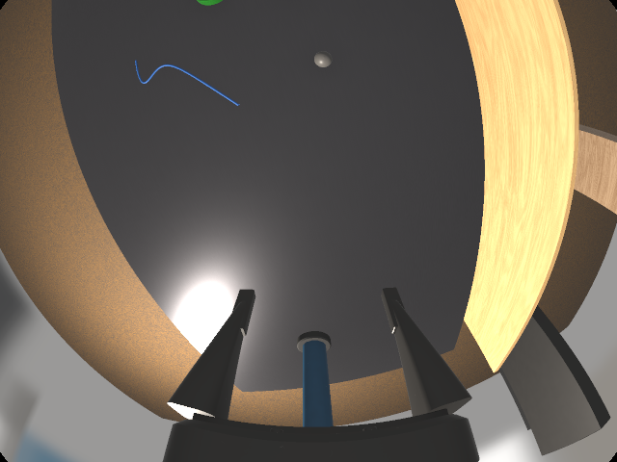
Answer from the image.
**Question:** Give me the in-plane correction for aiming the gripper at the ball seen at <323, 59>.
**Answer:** 0.4 inches right, 7.6 inches up

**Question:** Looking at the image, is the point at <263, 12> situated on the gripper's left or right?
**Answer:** Left

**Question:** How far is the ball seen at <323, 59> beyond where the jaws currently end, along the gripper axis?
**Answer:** About 9.4 inches

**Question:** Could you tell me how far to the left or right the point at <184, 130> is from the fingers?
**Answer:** 8.5 inches left

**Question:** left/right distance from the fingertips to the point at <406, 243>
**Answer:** 7.3 inches right

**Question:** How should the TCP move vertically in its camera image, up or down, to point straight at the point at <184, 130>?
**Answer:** Up

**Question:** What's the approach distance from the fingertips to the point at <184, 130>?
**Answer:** About 10.0 inches

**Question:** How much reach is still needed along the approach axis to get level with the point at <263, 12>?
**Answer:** About 10.3 inches

